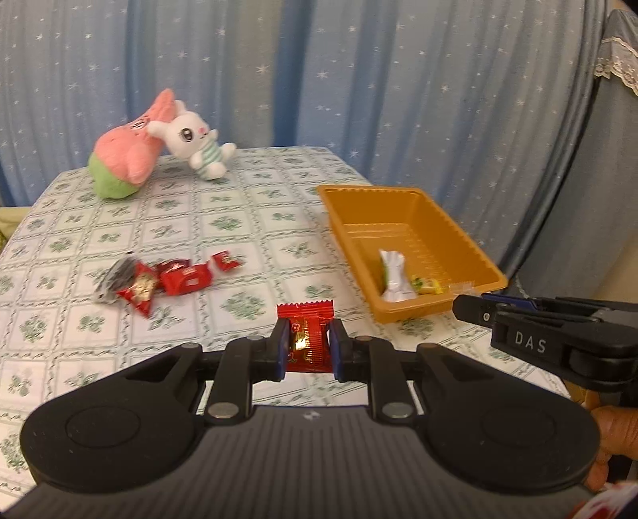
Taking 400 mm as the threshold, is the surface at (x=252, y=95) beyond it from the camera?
yes
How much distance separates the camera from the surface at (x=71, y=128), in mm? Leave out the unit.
681
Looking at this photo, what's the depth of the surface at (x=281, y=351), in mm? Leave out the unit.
105
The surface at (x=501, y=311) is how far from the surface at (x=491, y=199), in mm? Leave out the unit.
1179
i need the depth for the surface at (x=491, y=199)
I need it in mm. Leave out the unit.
1077
